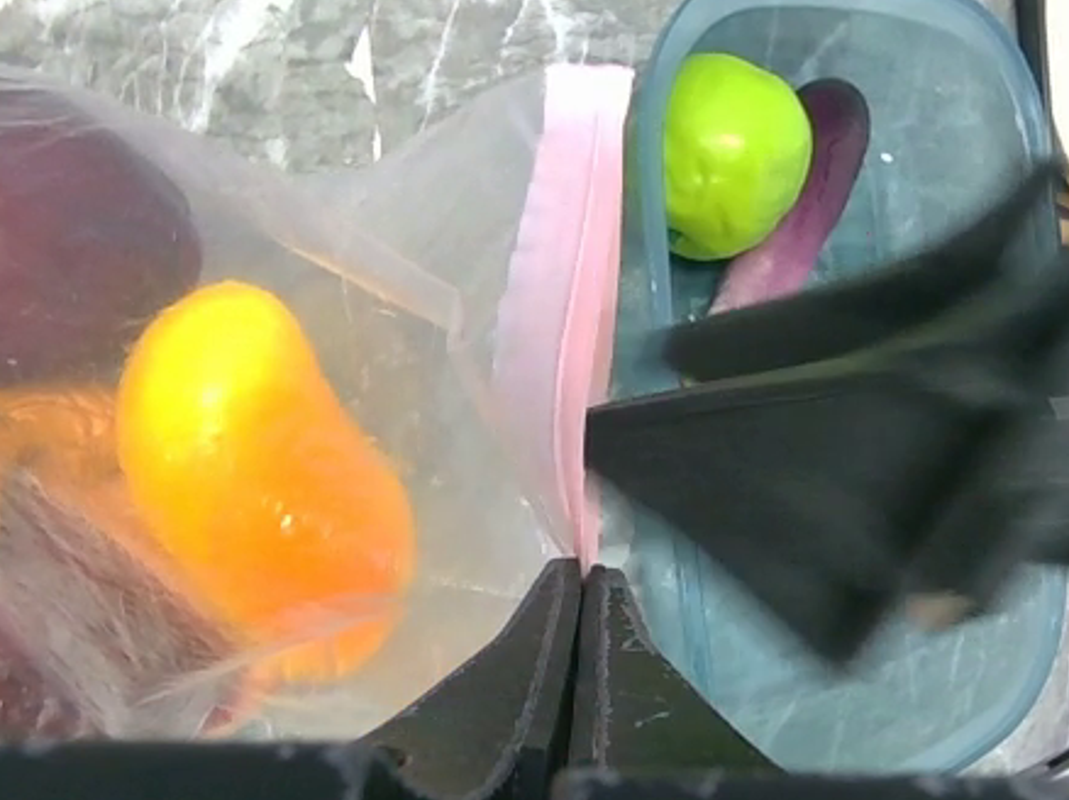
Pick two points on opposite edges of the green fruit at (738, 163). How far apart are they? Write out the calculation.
True span: about 7.4 cm
Edges: (738, 59), (738, 252)
Span in the image = 252 - 59 = 193 px
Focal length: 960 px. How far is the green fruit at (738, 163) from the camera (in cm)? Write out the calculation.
Depth = focal length * true span / span in the image = 960 * 7.4 / 193 = 36.8 cm
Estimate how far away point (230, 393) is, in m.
0.24
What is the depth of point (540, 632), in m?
0.11
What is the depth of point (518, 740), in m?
0.08
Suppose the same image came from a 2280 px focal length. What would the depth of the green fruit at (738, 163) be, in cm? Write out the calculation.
Depth = focal length * true span / span in the image = 2280 * 7.4 / 193 = 87.4 cm
